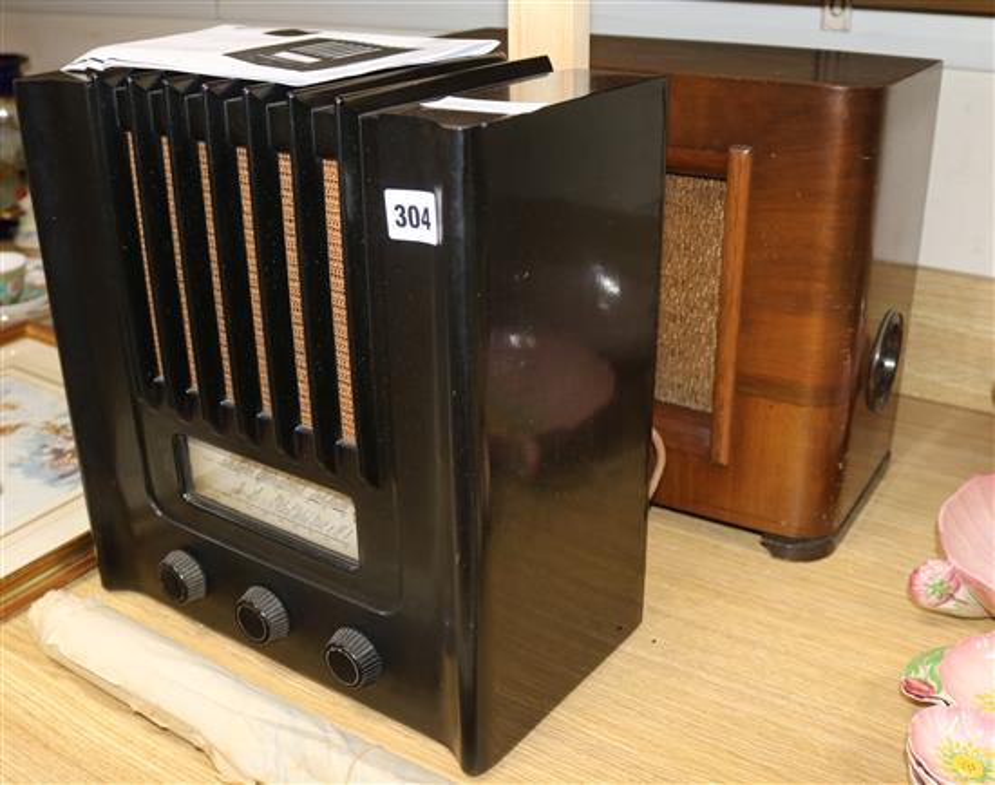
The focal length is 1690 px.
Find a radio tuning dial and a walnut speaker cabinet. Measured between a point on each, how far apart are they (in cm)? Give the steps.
Radio tuning dial: pixel (353, 659), depth: about 112.3 cm
Walnut speaker cabinet: pixel (782, 274), depth: about 124.5 cm
Gap in the image plane: about 40.4 cm
Depth gap = 124.5 - 112.3 = 12.2 cm
Total distance = sqrt(gap in the image plane^2 + depth gap^2) = sqrt(40.4^2 + 12.2^2) = 42.2 cm
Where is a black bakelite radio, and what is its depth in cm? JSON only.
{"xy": [366, 368], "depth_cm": 105.6}
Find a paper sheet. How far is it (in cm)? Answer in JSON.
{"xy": [277, 55], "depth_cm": 108.1}
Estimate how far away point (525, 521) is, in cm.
108.2
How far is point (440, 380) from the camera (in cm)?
101.6
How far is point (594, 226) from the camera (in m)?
1.071
